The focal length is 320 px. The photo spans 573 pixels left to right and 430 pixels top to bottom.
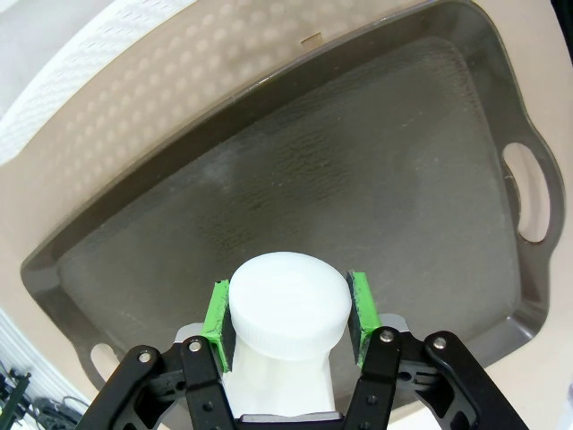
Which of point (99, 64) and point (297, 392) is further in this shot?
point (99, 64)

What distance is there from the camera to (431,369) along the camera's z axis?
91mm

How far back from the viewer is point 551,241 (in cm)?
18.5

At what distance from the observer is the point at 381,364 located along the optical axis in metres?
0.090

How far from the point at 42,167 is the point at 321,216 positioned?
0.698 ft

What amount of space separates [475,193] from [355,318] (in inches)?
5.69

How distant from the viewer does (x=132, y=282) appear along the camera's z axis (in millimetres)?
232

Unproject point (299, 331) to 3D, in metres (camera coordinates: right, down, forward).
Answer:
(0.005, 0.040, 0.114)

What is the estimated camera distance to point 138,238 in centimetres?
21.6

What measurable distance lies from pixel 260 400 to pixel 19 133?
20.3 centimetres

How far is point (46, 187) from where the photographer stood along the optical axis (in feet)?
0.666

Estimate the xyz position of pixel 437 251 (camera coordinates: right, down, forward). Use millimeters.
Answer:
(110, 21, 220)

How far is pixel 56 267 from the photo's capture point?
0.225 metres

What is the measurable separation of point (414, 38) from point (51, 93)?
20.6 centimetres

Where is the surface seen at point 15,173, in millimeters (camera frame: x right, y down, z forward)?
(-223, -41, 198)

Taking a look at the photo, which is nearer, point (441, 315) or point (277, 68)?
point (277, 68)

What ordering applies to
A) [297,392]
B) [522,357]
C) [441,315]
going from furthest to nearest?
1. [522,357]
2. [441,315]
3. [297,392]

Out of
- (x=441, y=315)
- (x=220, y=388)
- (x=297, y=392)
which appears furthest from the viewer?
(x=441, y=315)

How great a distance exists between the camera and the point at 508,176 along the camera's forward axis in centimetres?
19.4

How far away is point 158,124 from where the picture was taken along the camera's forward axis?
0.186 m

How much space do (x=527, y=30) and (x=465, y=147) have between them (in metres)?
0.105
